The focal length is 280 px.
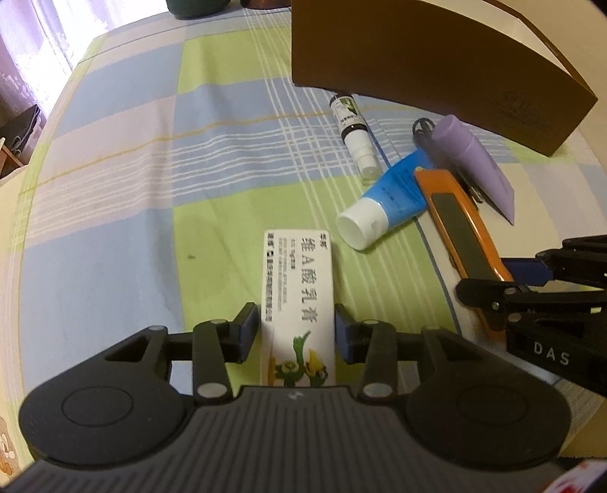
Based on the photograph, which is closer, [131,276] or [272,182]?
[131,276]

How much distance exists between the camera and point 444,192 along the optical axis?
171 millimetres

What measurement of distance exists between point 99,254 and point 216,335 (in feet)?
0.49

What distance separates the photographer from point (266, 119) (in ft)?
0.78

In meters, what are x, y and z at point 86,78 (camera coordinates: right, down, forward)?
(-0.315, -0.245, 0.283)

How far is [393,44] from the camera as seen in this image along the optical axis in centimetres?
19.3

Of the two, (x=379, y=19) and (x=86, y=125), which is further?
(x=86, y=125)

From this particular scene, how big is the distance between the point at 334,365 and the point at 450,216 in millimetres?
120

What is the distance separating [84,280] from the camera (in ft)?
0.56

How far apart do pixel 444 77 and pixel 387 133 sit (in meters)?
0.09

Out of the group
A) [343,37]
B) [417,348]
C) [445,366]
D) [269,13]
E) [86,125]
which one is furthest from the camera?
[269,13]

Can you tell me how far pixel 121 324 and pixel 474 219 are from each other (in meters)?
0.24

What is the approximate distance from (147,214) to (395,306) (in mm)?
188

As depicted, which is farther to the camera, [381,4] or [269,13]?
[269,13]

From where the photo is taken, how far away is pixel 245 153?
8.61 inches

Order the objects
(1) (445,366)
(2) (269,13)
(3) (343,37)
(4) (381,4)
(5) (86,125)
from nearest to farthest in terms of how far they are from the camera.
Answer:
1. (1) (445,366)
2. (4) (381,4)
3. (3) (343,37)
4. (5) (86,125)
5. (2) (269,13)

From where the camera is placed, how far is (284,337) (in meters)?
0.13

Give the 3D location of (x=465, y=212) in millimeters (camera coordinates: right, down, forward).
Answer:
(110, -19, 159)

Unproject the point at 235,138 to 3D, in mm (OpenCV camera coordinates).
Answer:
(-51, -86, 225)

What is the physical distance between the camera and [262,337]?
133 millimetres

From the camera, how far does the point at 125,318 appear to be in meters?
0.16

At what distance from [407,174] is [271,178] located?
0.341 feet

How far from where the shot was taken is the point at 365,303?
0.17 meters
